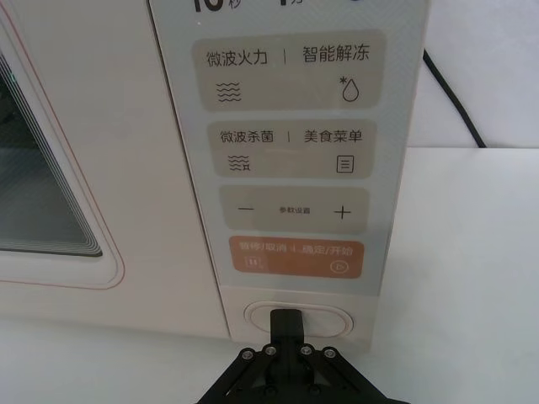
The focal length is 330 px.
Along its longest axis, how long is the button at column 296, row 209 in inches? -> 2.3
